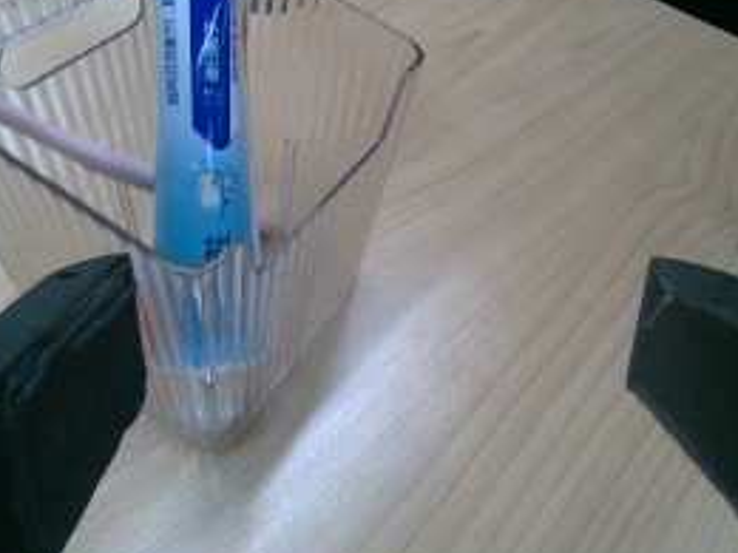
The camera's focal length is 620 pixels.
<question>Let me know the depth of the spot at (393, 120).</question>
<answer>I'd estimate 18.6 centimetres.</answer>
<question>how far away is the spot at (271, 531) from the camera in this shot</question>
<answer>Around 19.3 centimetres.</answer>
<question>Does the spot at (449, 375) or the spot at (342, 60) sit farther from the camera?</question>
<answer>Probably the spot at (449, 375).</answer>
